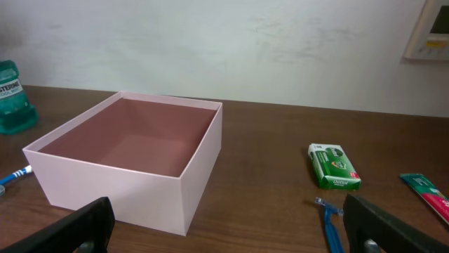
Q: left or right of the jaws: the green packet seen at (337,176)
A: For the green packet seen at (337,176), it's right.
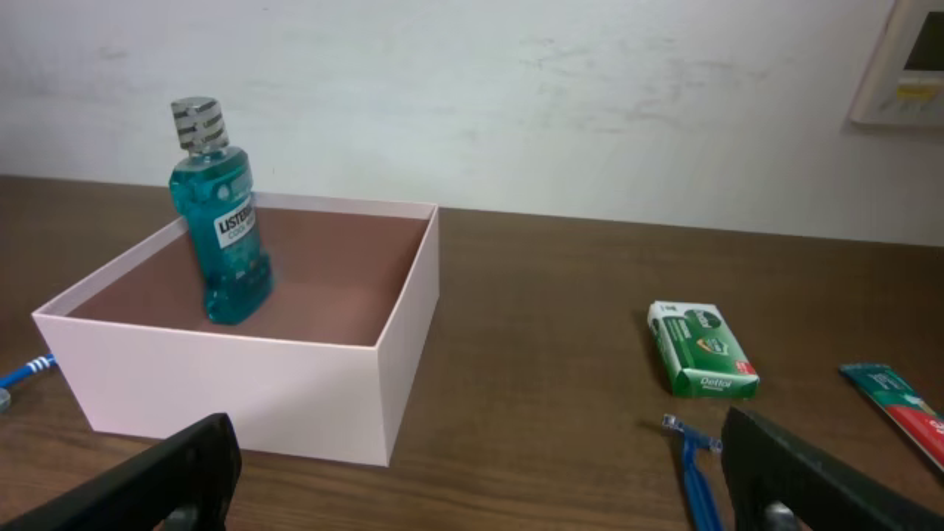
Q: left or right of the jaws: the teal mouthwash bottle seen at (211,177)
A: For the teal mouthwash bottle seen at (211,177), it's left.
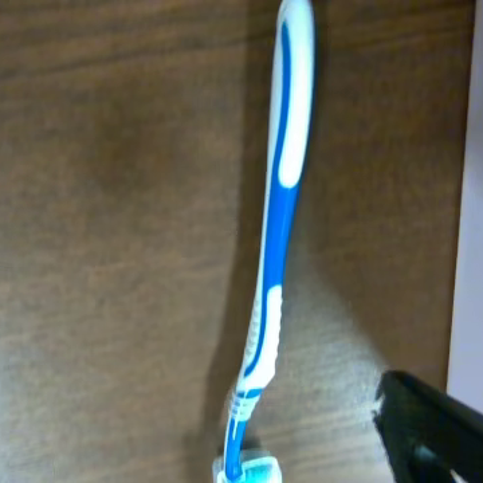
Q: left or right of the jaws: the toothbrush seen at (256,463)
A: For the toothbrush seen at (256,463), it's right.
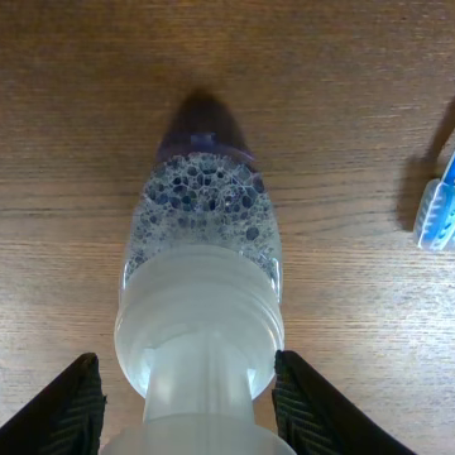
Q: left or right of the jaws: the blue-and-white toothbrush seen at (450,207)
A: For the blue-and-white toothbrush seen at (450,207), it's right.
